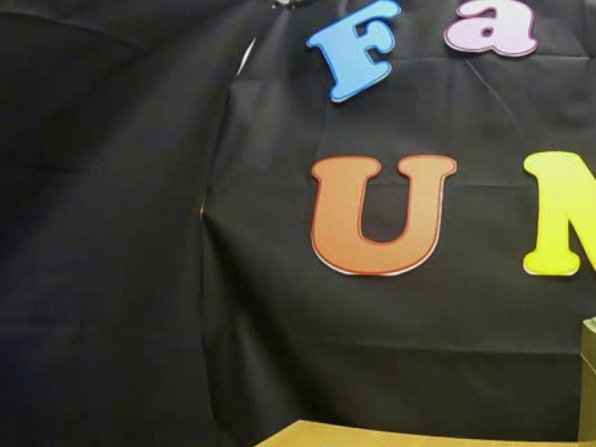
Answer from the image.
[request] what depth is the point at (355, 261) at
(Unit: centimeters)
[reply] The depth is 82.9cm.
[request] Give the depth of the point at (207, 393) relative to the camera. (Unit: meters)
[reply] It's 0.872m away.
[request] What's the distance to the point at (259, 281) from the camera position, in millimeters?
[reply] The camera is 881mm from the point at (259, 281).
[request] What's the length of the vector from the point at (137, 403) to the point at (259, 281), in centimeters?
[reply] roughly 38.2cm
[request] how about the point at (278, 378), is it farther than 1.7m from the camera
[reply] No.
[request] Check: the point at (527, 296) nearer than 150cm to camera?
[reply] Yes.
